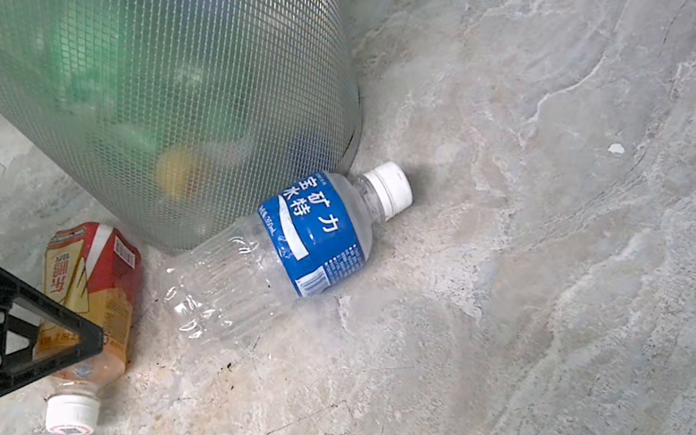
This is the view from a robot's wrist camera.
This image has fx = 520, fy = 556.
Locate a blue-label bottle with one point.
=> (x=309, y=237)
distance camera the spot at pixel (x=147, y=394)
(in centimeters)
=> 32.9 cm
